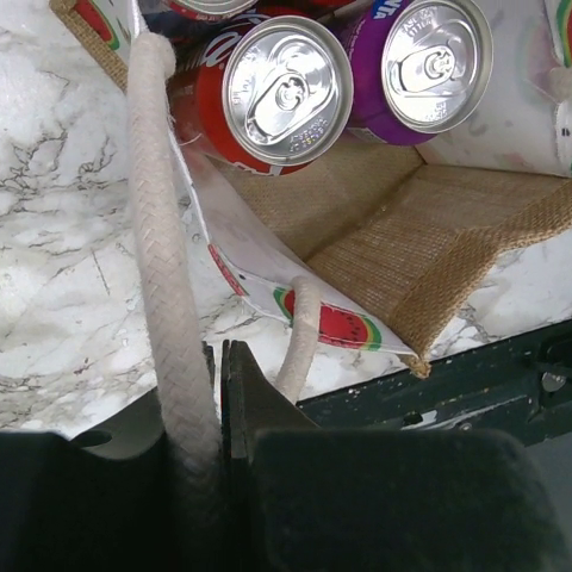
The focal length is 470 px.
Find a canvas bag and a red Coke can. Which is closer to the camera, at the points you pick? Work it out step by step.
Canvas bag: pixel (397, 235), depth ≈ 24.0 cm
Red Coke can: pixel (262, 95), depth ≈ 17.5 cm
Comparison: 17.5 < 24.0
Answer: red Coke can
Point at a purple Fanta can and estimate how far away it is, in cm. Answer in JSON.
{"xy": [418, 53], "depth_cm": 18.7}
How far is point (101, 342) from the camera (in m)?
0.311
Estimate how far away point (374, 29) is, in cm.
18.5
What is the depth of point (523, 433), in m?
0.450
